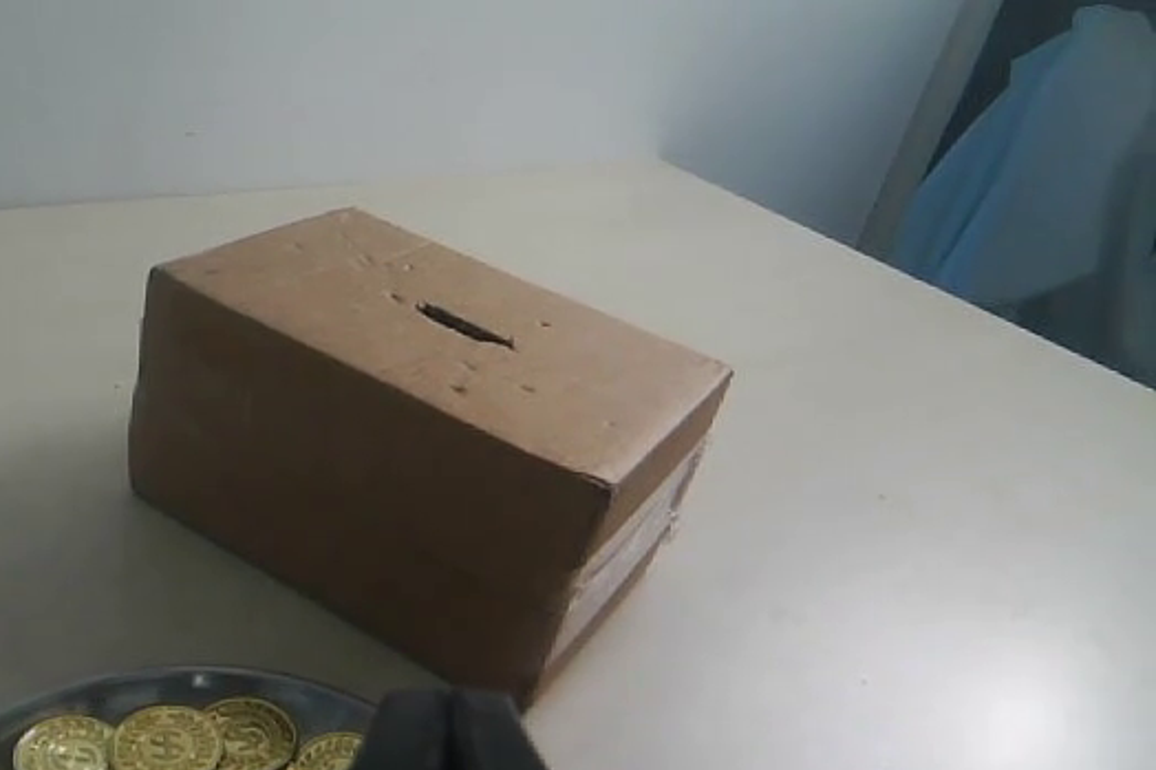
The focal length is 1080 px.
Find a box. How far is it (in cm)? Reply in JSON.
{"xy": [442, 446], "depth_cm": 37.0}
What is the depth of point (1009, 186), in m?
1.69
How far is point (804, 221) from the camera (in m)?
1.42
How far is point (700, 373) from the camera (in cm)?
43.4
